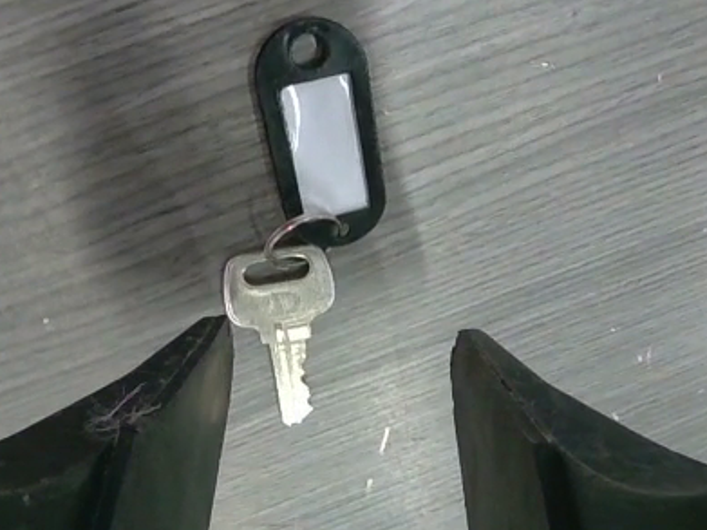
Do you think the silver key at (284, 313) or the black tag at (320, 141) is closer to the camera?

the black tag

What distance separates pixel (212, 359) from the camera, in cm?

12.6 centimetres

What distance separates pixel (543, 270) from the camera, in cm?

17.7 centimetres

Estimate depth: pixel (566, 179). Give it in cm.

16.5 centimetres

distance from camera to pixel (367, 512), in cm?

20.9 centimetres

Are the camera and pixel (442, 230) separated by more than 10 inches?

no

